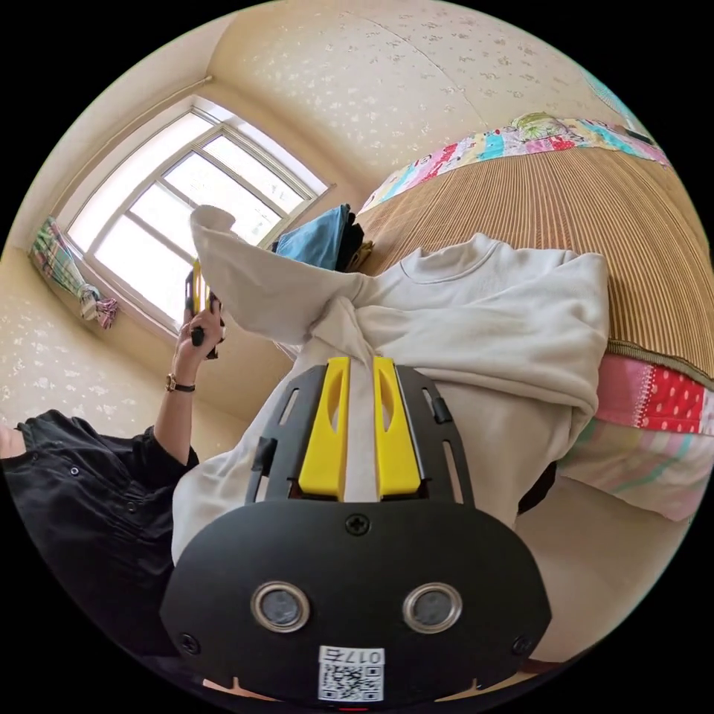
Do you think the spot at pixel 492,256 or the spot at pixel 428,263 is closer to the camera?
the spot at pixel 492,256
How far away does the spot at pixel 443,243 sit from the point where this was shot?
41.2 centimetres
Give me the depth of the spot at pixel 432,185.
67.8 centimetres
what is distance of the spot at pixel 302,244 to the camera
61.1 centimetres
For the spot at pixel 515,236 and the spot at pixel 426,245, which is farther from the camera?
the spot at pixel 426,245
